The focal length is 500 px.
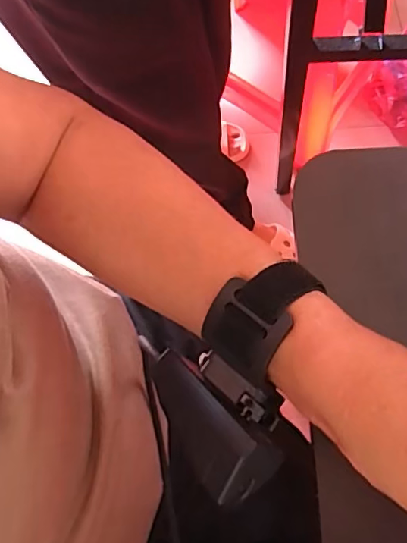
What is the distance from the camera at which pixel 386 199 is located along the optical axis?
0.287m

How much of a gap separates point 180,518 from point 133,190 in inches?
10.62

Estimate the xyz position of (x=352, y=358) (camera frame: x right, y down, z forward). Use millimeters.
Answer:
(59, 33, 198)

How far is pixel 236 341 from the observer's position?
0.219 metres

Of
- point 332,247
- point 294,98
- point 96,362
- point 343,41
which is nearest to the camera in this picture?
point 332,247

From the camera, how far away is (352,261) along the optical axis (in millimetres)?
284

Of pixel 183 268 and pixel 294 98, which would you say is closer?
pixel 183 268

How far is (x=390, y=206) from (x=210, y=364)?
0.140m

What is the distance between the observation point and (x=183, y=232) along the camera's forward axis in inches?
9.62

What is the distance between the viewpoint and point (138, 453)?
0.365 metres

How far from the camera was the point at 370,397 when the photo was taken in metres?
0.190

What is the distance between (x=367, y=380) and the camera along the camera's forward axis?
19.3 cm

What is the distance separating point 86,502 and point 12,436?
76mm

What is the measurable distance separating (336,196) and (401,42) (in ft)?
1.354

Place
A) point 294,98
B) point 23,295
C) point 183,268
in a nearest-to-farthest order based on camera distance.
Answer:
point 183,268 → point 23,295 → point 294,98

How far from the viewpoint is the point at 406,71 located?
3.538 ft

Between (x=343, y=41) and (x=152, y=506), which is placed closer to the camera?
(x=152, y=506)

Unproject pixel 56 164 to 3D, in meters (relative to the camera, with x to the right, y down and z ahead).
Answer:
(-0.076, -0.058, 0.268)

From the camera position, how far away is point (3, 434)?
266 millimetres

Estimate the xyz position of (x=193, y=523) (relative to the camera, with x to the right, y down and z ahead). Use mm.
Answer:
(-2, 180, 419)

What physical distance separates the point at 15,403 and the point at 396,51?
568mm

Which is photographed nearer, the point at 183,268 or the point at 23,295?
the point at 183,268

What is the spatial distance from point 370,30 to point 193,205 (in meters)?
0.471
